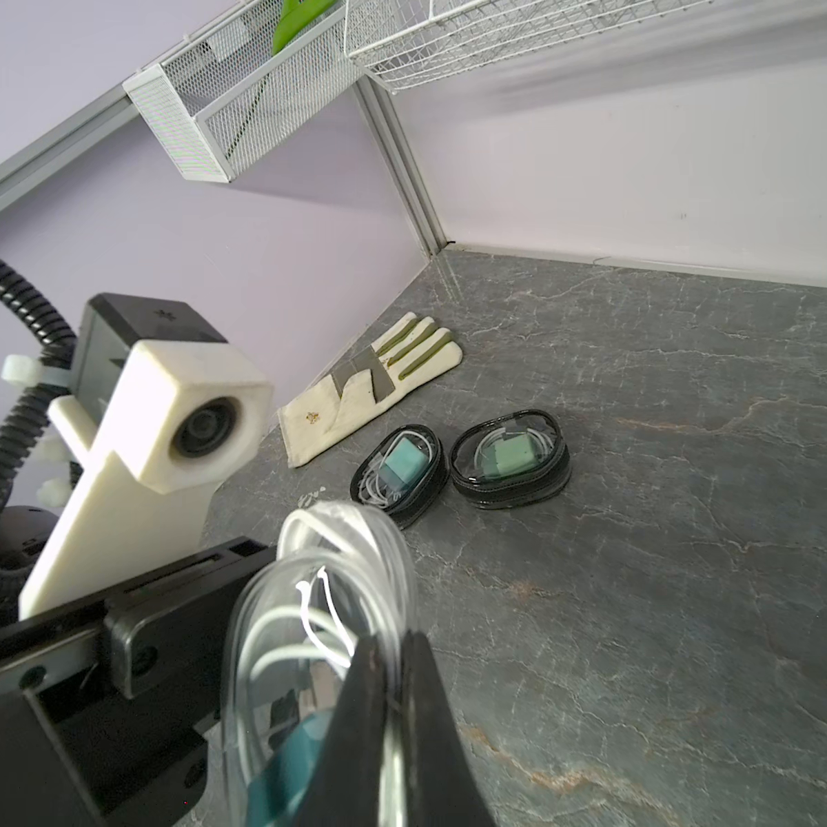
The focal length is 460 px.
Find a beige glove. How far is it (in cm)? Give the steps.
Pixel: (414, 351)
Edge pixels: (283, 435), (447, 328)
Size in the image = √((447 - 283)² + (435 - 328)²) = 196 px
Physical size ≈ 25.6 cm
Distance from the camera = focal length · physical size / size in the image = 460 · 25.6 / 196 = 60.1 cm
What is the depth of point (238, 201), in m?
0.61
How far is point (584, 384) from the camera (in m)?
0.47
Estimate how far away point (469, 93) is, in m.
0.58
